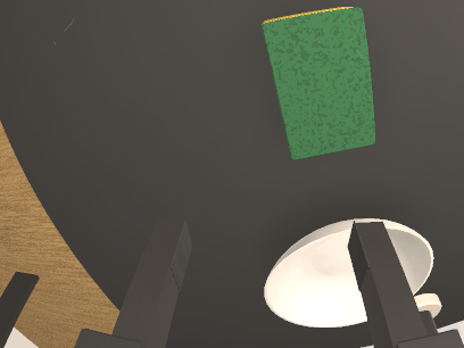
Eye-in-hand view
Input: For a straight-on approach to the sponge, what lateral and vertical repositioning does the gripper need first, in mm?
Output: 34 right and 48 up
Input: Where is the bowl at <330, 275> relative to my fingertips, in my own frame, in mm?
Output: 75 right, 196 down and 124 forward
Input: How far ahead along the tool axis is the sponge from the TCP, in mm?
Output: 90
Input: Want to know: the point at <348, 291> or the point at <198, 66>, nearer the gripper tips?
Output: point at <198, 66>
